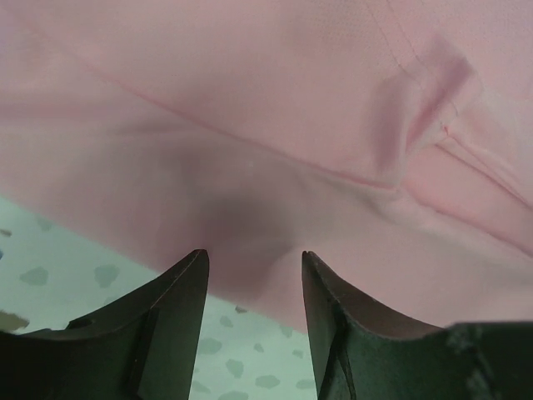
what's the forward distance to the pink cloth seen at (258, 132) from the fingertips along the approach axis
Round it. about 0.04 meters
